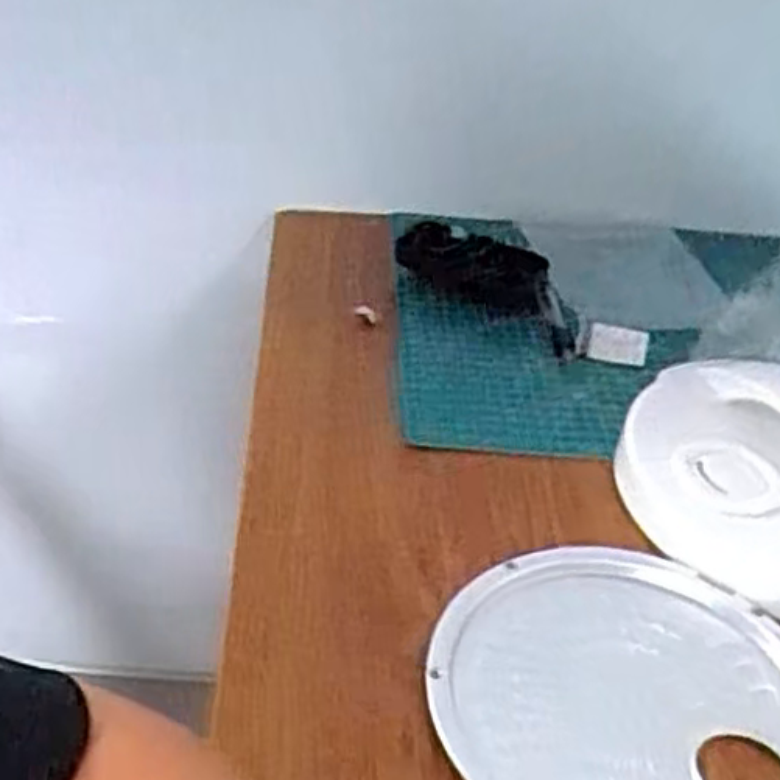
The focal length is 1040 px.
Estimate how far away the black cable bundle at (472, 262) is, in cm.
77.0
